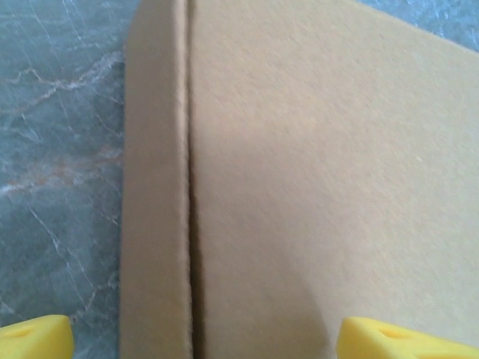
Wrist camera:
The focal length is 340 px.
Prompt: Quick sanity check: is the cardboard at (x=303, y=182) closer than 9 cm to the end effector tips? Reply YES or NO.
Response: YES

